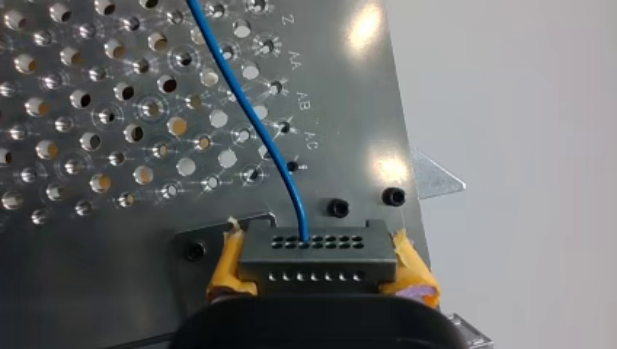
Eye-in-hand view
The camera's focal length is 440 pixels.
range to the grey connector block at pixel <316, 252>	0.12 meters.
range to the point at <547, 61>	0.26 meters.
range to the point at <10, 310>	0.21 meters.
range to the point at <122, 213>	0.21 meters.
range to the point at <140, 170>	0.21 meters.
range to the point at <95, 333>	0.21 meters.
